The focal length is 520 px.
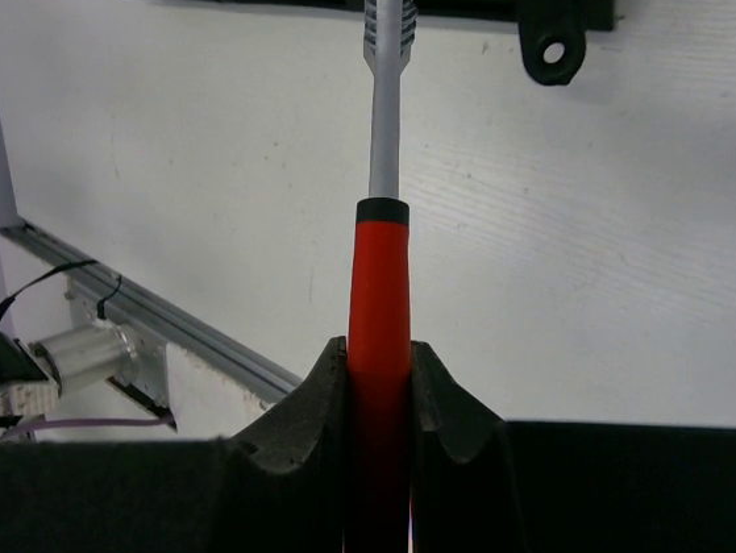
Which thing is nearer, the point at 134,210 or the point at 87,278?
the point at 134,210

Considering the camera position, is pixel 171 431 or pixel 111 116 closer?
pixel 111 116

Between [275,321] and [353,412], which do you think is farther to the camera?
[275,321]

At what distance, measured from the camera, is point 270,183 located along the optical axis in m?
0.389

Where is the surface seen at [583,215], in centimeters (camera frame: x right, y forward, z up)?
(11.0, 25.9, 3.1)

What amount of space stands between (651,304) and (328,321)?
0.223 meters

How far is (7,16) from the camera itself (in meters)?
0.563

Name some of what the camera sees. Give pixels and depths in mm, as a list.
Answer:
- black wrench handle (548, 17): 193 mm
- red handle (379, 292): 119 mm

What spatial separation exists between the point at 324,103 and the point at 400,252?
0.242 metres

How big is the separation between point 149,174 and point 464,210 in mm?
322

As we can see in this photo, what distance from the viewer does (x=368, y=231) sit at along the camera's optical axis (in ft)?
0.407

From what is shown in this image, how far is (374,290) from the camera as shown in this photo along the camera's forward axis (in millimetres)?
119

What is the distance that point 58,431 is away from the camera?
2.585 feet

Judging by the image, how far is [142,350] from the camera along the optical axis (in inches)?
22.18

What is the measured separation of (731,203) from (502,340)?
138mm

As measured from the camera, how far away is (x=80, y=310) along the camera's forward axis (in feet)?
2.063

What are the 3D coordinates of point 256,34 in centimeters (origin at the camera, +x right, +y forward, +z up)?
(-7.7, 35.6, 16.7)

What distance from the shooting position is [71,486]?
0.110ft
